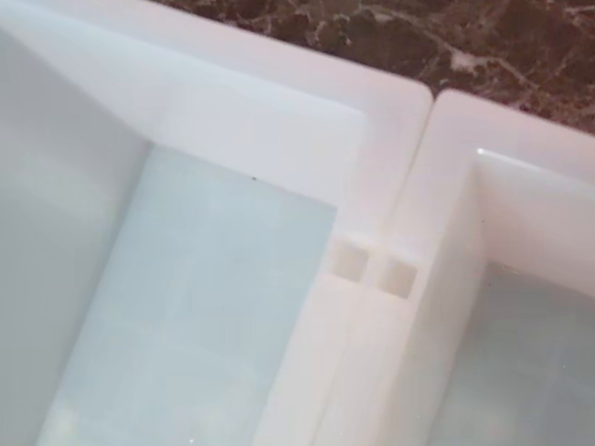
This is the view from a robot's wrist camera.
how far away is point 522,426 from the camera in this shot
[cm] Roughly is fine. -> approximately 16 cm
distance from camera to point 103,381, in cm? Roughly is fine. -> approximately 22 cm
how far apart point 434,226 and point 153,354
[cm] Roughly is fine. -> approximately 13 cm
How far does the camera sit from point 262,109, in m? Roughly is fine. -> approximately 0.14 m
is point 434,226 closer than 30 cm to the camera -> yes
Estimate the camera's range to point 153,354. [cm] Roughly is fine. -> approximately 21 cm
